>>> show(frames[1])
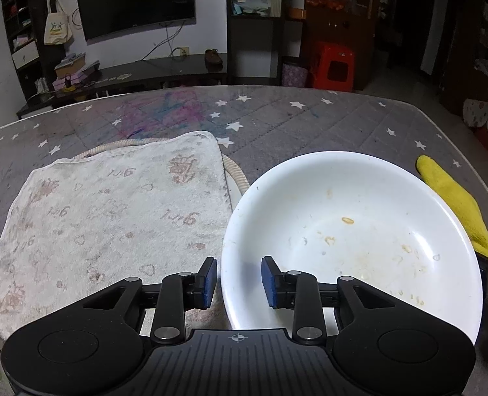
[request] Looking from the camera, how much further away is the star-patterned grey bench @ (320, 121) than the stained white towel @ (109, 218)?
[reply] 5.0 in
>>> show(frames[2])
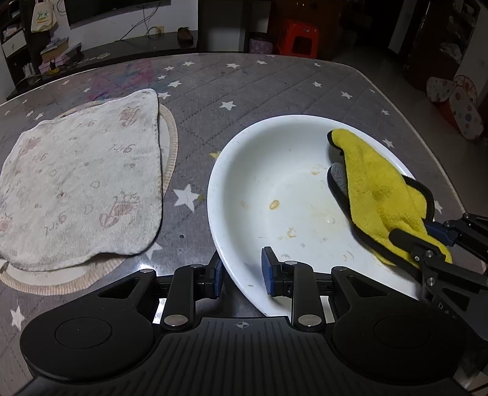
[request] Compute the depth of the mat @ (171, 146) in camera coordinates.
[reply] 10.0 in
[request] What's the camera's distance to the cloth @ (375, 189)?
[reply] 7.1 in
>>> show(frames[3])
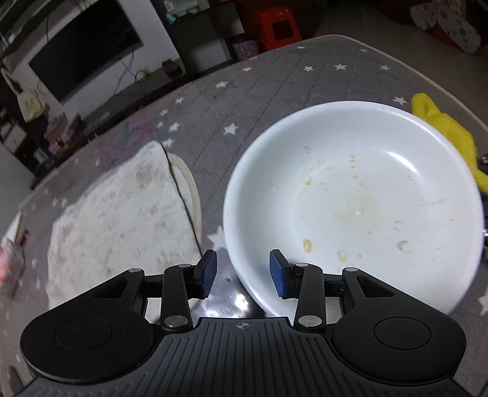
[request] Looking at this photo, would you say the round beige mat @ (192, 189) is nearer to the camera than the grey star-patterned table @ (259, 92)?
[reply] Yes
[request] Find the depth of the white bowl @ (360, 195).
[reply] 7.6 in
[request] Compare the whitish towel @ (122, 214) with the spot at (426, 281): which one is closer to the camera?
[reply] The spot at (426, 281)
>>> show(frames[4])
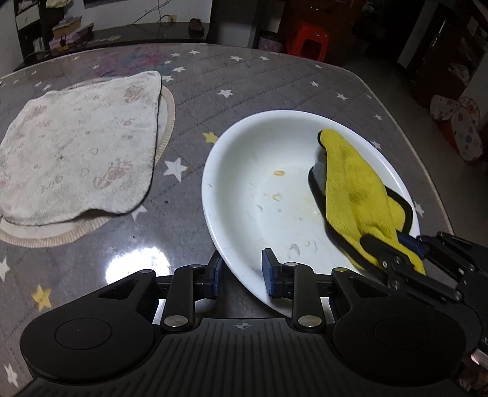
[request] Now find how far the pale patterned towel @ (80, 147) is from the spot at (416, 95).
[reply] 154.7 in
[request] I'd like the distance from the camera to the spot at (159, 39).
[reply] 50.9 in
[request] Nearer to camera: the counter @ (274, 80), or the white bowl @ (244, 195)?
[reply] The white bowl
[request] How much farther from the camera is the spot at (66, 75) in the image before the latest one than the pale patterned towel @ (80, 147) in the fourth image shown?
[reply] 46.4 in
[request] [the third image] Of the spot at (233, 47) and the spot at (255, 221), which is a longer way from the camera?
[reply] The spot at (233, 47)
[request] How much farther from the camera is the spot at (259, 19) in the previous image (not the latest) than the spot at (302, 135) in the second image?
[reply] 48.9 in
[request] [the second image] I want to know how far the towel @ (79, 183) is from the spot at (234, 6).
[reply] 80.5 in
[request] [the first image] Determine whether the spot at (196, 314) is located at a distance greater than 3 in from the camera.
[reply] Yes
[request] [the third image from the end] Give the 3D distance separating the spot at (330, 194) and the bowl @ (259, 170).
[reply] 3.1 in
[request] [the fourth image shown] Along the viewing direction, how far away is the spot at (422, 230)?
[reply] 9.5 in
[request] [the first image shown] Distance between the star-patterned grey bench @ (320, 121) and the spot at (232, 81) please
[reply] 60.4 in
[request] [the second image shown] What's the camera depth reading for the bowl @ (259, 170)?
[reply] 8.1 in
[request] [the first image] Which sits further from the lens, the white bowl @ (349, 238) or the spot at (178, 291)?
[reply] The white bowl @ (349, 238)
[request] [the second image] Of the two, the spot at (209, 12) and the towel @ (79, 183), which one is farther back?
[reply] The spot at (209, 12)
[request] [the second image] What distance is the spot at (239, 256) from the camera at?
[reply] 5.5 in
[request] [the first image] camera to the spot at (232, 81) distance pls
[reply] 65.6 in
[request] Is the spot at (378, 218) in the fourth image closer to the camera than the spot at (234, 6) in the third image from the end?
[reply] Yes
